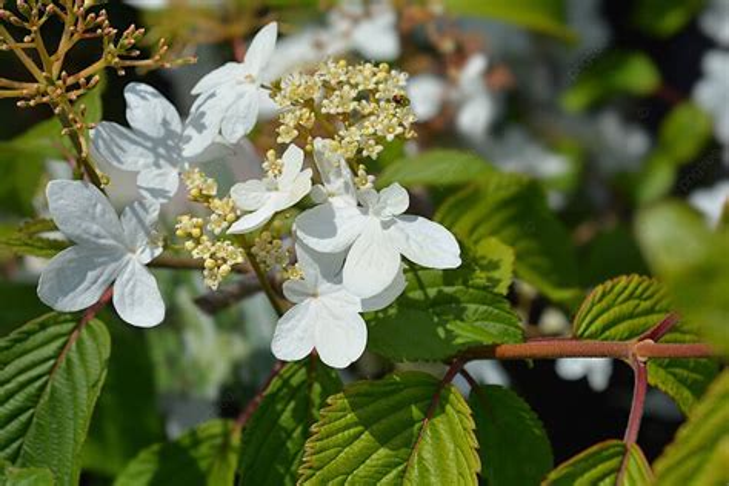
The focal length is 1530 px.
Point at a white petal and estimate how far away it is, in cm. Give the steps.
Pixel: (79, 277)
Edge pixels: (40, 297), (123, 254)
Size in the image = √((123 − 40)² + (297 − 254)²) = 93 px
Real size ≈ 2.1 cm
Distance from the camera = focal length × real size / size in the image = 1530 × 2.1 / 93 = 34.5 cm
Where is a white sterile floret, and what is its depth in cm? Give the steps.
Pixel: (377, 239)
Edge pixels: (296, 226), (459, 249)
Size in the image = √((459 − 296)² + (249 − 226)²) = 165 px
Real size ≈ 3.6 cm
Distance from the camera = focal length × real size / size in the image = 1530 × 3.6 / 165 = 33.4 cm
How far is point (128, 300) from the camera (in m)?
0.343
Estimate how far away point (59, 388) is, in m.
0.371
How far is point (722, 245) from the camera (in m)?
0.247
